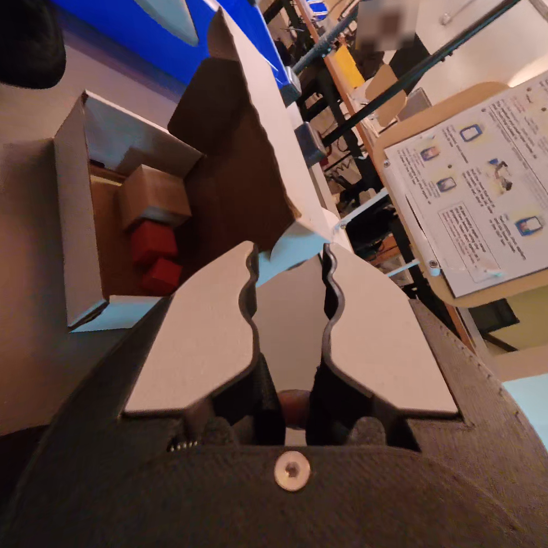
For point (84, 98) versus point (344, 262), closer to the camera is point (344, 262).
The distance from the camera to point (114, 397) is 0.068 metres.
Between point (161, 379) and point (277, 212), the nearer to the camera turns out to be point (161, 379).
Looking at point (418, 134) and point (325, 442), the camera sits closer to point (325, 442).
